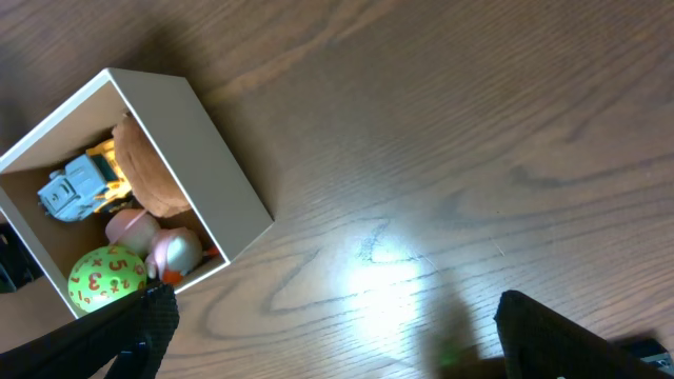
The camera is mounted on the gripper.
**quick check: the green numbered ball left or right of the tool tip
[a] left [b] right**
a

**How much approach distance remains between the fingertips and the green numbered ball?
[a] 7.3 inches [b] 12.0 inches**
a

